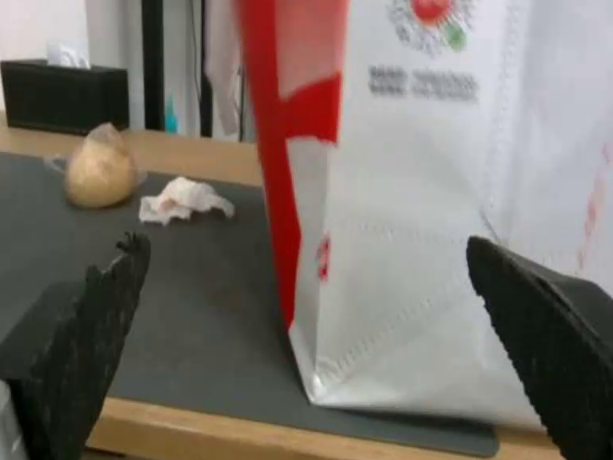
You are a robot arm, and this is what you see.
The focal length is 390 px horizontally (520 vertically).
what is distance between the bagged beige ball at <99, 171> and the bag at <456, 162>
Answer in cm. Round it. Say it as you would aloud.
Forty-one centimetres.
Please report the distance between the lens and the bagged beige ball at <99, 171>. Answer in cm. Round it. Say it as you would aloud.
Forty-six centimetres.
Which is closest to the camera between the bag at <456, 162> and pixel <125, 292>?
Pixel <125, 292>.
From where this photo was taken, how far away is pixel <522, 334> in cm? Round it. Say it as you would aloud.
Ten centimetres.
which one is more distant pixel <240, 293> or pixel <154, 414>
Pixel <240, 293>.
